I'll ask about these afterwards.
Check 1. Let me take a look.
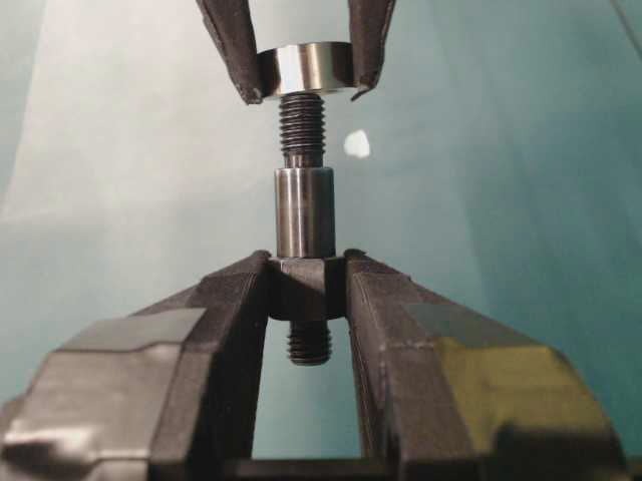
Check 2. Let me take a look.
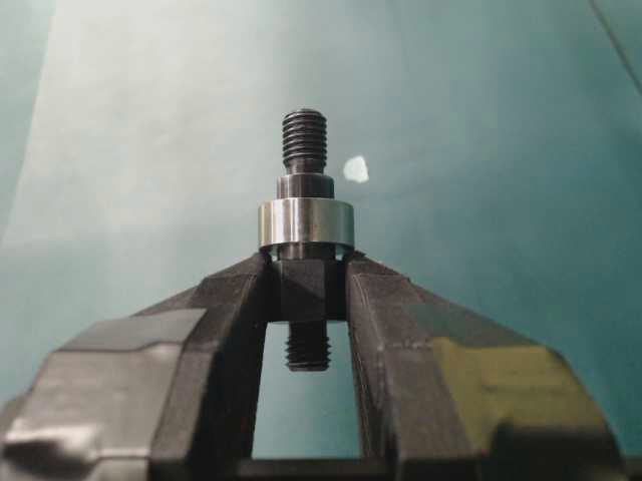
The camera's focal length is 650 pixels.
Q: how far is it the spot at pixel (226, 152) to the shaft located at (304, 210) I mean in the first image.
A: Approximately 18.7 cm
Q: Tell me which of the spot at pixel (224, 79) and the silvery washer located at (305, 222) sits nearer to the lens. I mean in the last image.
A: The silvery washer located at (305, 222)
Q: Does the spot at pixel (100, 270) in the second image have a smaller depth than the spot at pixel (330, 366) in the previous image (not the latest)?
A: No
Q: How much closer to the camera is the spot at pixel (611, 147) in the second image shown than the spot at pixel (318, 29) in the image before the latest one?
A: 6.6 cm
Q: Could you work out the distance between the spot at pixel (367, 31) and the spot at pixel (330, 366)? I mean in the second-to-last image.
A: Approximately 15.1 cm
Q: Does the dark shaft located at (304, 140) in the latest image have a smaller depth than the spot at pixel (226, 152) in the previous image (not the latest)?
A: Yes
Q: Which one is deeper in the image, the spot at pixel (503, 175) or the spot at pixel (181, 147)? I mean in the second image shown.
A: The spot at pixel (181, 147)
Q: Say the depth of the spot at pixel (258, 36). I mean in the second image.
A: Approximately 40.0 cm
